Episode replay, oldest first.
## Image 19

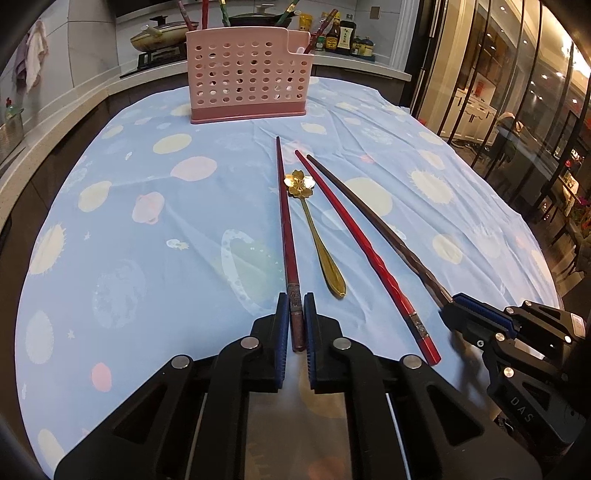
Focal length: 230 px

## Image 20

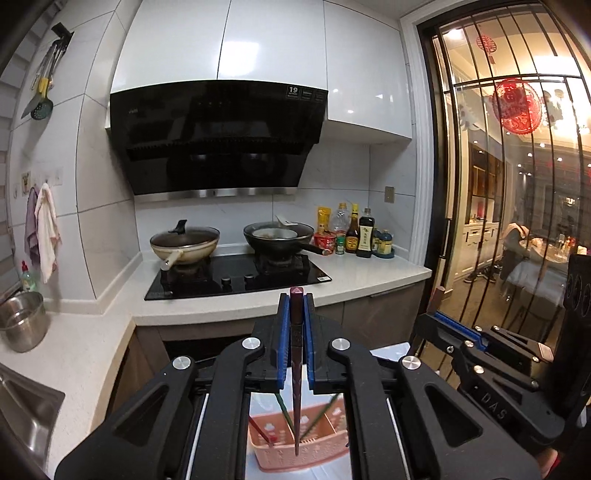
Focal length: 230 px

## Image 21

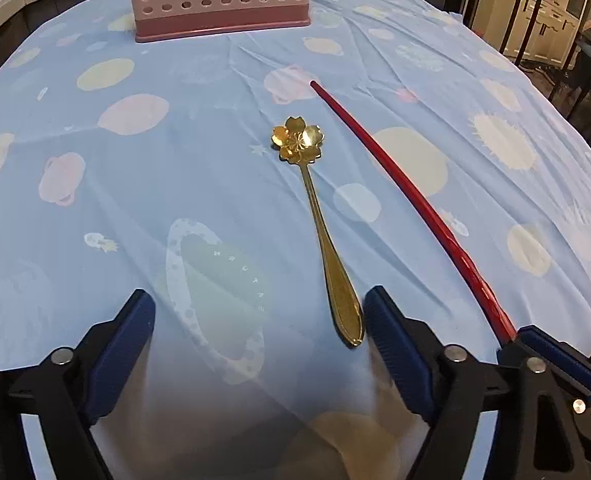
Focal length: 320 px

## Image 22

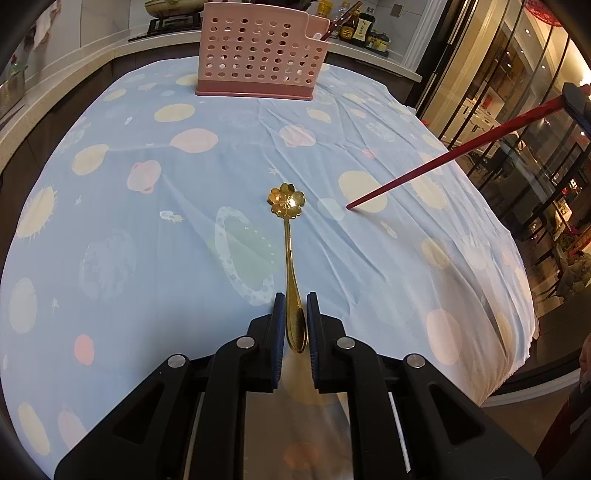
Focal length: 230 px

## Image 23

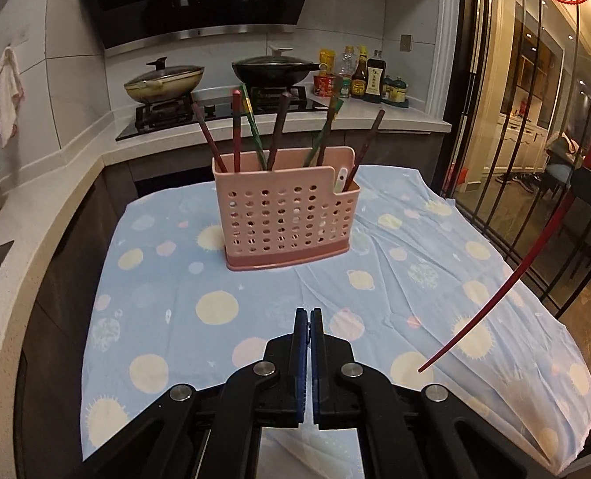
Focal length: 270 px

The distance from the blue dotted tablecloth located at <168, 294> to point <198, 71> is 86 cm.
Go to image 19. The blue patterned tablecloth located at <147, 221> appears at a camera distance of 16 cm.
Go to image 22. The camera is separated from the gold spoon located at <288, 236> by 16 cm.
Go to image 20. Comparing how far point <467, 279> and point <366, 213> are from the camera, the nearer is point <366, 213>.
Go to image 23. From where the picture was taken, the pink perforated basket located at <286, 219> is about 33 cm away.
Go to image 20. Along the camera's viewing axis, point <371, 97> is 88 cm out.
